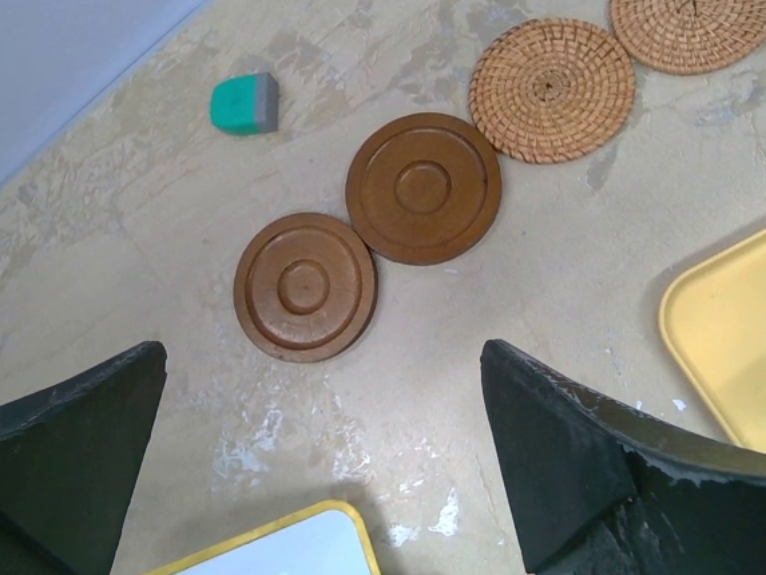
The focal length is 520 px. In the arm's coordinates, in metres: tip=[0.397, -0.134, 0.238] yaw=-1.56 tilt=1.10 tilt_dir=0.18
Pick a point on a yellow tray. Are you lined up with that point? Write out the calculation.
Yellow tray: at (715, 308)
Spot straight below the gripper: (437, 374)
Offset right in the picture ≈ 0.167 m
Offset up in the picture ≈ 0.036 m
Picture right, in the arm's axes = (cos(yaw), sin(yaw)) = (cos(-1.56), sin(-1.56)) = (0.011, -1.000)
Picture up, in the arm's axes = (-sin(yaw), cos(yaw)) = (1.000, 0.011)
Move = offset right × picture right + offset up × picture up = 0.167 × (0.011, -1.000) + 0.036 × (1.000, 0.011) = (0.038, -0.167) m
New position = tip + move = (0.397, -0.134) + (0.038, -0.167) = (0.435, -0.301) m
Length of the move = √(0.038² + (-0.167)²) = 0.171 m
Lined up (within 0.02 m)? 0.171 ≥ 0.02, so no
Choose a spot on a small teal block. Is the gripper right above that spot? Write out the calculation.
Small teal block: at (243, 103)
Spot straight below the gripper: (437, 374)
Offset right in the picture ≈ -0.137 m
Offset up in the picture ≈ 0.207 m
Picture right, in the arm's axes = (cos(yaw), sin(yaw)) = (cos(-1.56), sin(-1.56)) = (0.011, -1.000)
Picture up, in the arm's axes = (-sin(yaw), cos(yaw)) = (1.000, 0.011)
Move = offset right × picture right + offset up × picture up = -0.137 × (0.011, -1.000) + 0.207 × (1.000, 0.011) = (0.205, 0.139) m
New position = tip + move = (0.397, -0.134) + (0.205, 0.139) = (0.602, 0.005) m
Length of the move = √(0.205² + 0.139²) = 0.248 m
Lined up (within 0.02 m)? 0.248 ≥ 0.02, so no
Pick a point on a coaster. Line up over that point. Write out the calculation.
Coaster: at (425, 177)
Spot straight below the gripper: (437, 374)
Offset right in the picture ≈ -0.001 m
Offset up in the picture ≈ 0.136 m
Picture right, in the arm's axes = (cos(yaw), sin(yaw)) = (cos(-1.56), sin(-1.56)) = (0.011, -1.000)
Picture up, in the arm's axes = (-sin(yaw), cos(yaw)) = (1.000, 0.011)
Move = offset right × picture right + offset up × picture up = -0.001 × (0.011, -1.000) + 0.136 × (1.000, 0.011) = (0.136, 0.002) m
New position = tip + move = (0.397, -0.134) + (0.136, 0.002) = (0.533, -0.132) m
Length of the move = √(0.136² + 0.002²) = 0.136 m
Lined up before the move (within 0.02 m)? 0.136 ≥ 0.02, so no
